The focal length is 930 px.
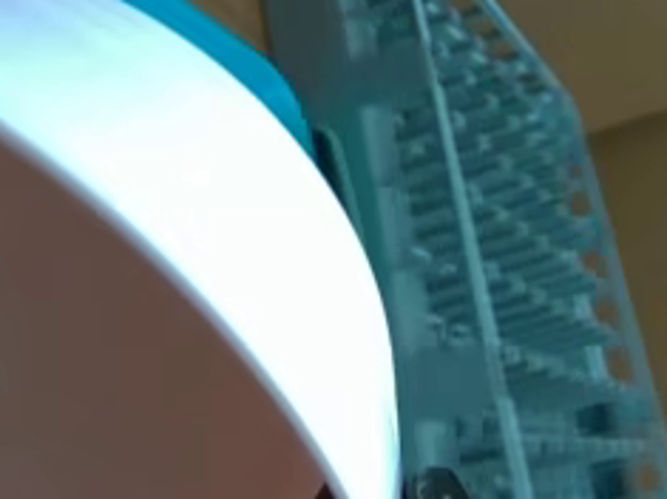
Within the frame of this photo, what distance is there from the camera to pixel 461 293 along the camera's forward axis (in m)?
0.512

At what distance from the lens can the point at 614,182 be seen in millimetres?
1229

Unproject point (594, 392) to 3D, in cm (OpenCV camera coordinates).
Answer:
(24.6, 13.4, 86.5)

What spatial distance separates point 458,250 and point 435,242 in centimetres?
1.5

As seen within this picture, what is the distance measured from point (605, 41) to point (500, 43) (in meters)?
0.187

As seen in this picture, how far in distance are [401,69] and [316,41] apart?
0.207 feet

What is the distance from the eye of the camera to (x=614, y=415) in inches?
34.79

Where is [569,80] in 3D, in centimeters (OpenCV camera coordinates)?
(27.6, -19.8, 105.4)

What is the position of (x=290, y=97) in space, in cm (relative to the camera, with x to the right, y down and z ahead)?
(-2.5, -9.4, 56.3)

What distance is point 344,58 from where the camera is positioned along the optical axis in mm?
573

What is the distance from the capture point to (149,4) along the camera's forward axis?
45.1 cm

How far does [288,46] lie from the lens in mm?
590

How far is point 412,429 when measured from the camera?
0.504m

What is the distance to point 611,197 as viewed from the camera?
1.228 meters

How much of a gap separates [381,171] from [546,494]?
0.363m

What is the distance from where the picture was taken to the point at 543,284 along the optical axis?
840 millimetres
